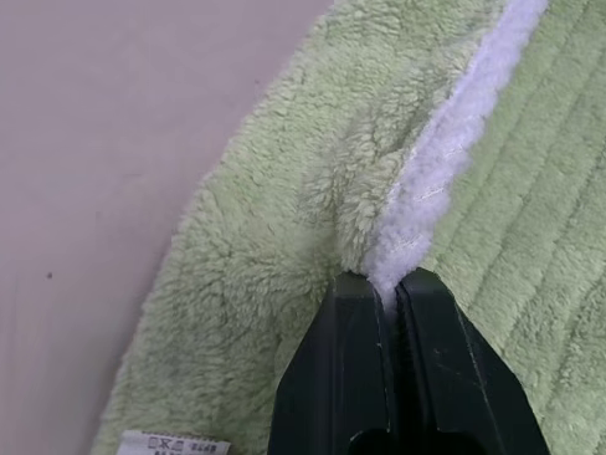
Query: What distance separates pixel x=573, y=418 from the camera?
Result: 8.8 centimetres
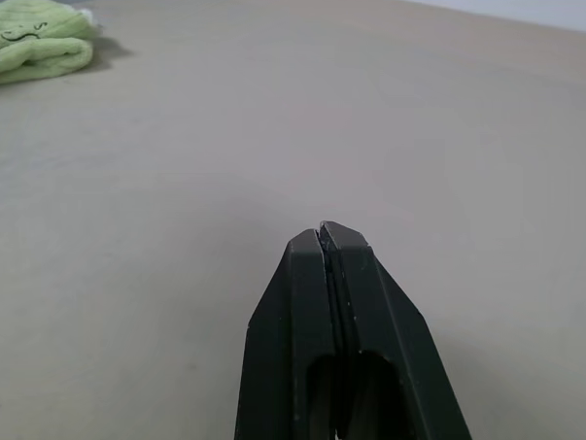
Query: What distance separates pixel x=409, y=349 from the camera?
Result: 6.0 centimetres
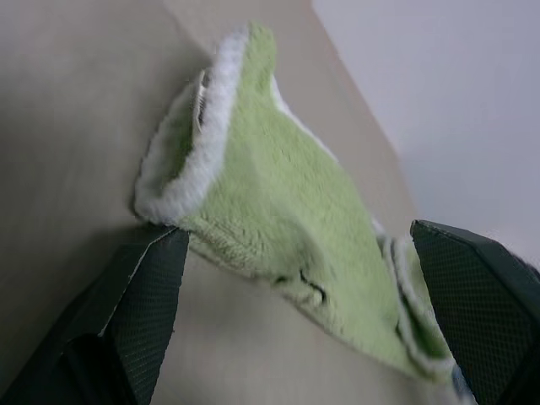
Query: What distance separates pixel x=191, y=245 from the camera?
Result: 10.1 centimetres
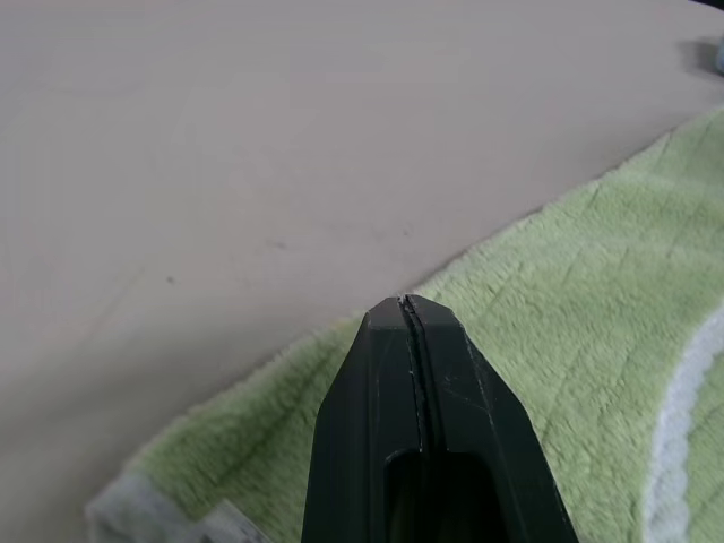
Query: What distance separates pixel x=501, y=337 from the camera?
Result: 11.7 centimetres
